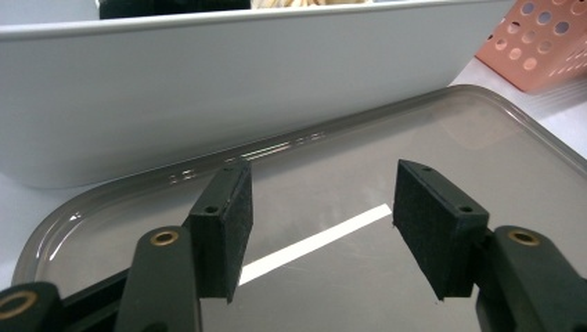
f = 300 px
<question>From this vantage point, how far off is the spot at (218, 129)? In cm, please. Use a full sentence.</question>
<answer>The depth of the spot at (218, 129) is 14.2 cm.</answer>
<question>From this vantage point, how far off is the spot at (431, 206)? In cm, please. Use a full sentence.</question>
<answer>The depth of the spot at (431, 206) is 8.0 cm.</answer>
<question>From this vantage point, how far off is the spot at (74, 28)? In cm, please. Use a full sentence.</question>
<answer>The depth of the spot at (74, 28) is 8.1 cm.</answer>
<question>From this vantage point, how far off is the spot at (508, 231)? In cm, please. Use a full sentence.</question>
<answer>The depth of the spot at (508, 231) is 6.7 cm.</answer>
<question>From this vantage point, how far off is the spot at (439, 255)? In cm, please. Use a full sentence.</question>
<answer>The depth of the spot at (439, 255) is 7.6 cm.</answer>
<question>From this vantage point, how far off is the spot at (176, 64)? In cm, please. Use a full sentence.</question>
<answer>The depth of the spot at (176, 64) is 10.4 cm.</answer>
